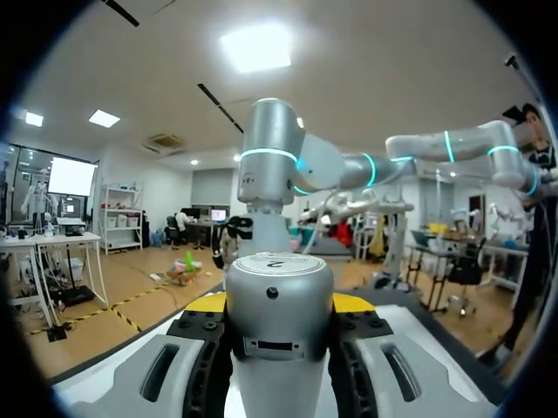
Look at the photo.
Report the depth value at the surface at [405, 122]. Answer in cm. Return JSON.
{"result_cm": 224.9}
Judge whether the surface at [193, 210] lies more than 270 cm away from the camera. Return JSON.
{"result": true}
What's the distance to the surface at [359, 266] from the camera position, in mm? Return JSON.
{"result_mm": 3572}
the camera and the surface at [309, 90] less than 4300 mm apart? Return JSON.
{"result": true}
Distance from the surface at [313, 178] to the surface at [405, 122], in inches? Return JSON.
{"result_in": 121.5}
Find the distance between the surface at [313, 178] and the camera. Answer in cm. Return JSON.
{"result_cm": 34.3}
